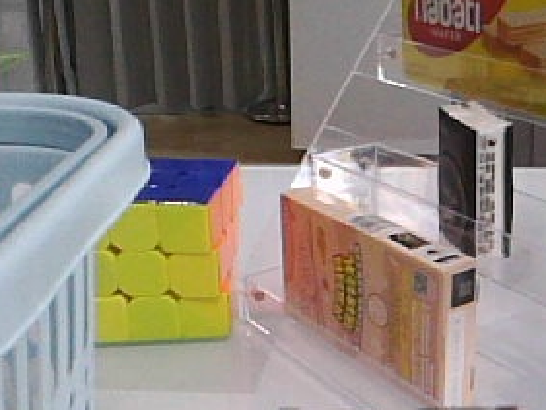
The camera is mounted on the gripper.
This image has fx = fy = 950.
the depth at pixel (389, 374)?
Around 52.0 cm.

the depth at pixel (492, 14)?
Around 51.9 cm.

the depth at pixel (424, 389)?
Around 49.7 cm.

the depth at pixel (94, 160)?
Around 30.9 cm.

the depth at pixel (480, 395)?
Around 51.4 cm.

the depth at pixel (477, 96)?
Around 54.3 cm.

